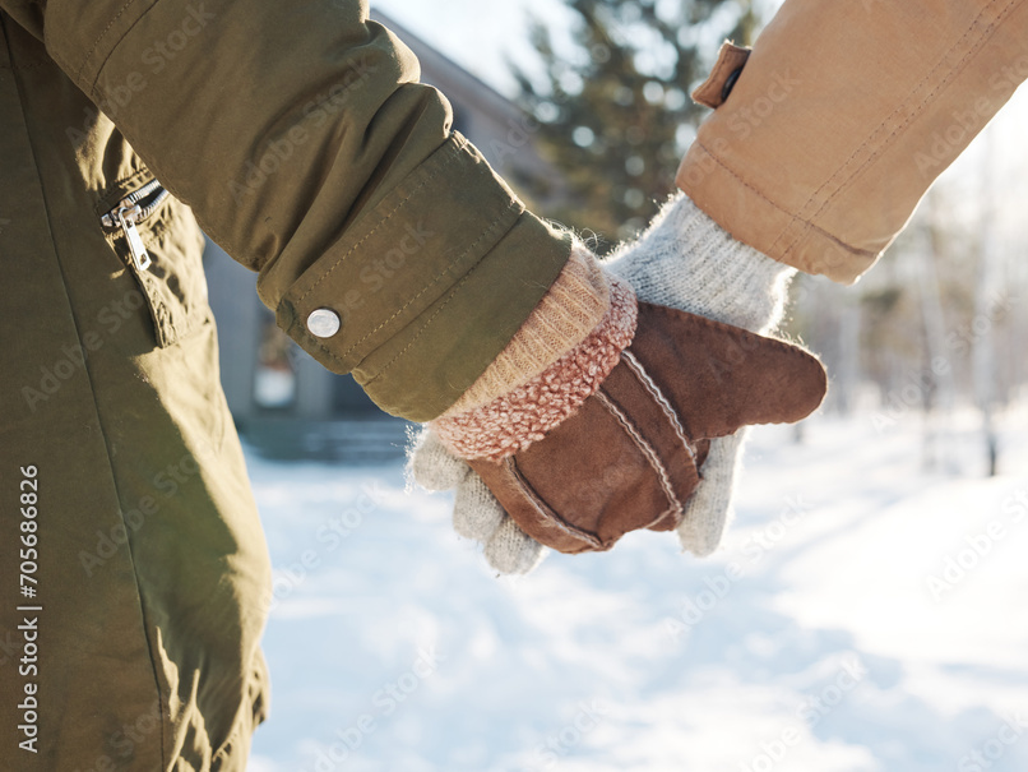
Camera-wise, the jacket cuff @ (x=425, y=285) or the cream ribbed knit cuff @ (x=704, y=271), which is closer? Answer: jacket cuff
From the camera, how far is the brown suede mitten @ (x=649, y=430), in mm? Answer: 442
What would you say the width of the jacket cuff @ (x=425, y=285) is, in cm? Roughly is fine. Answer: 11
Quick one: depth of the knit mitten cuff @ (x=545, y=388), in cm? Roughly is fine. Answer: 42
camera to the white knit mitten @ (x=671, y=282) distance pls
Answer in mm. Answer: 488
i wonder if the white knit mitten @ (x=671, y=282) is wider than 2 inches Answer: yes
